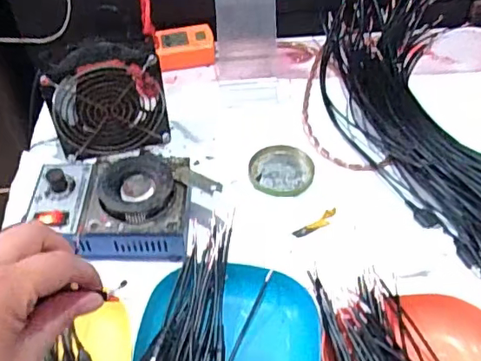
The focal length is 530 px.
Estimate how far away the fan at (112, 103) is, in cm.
56.5
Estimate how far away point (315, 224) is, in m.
0.508
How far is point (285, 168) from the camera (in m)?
0.554
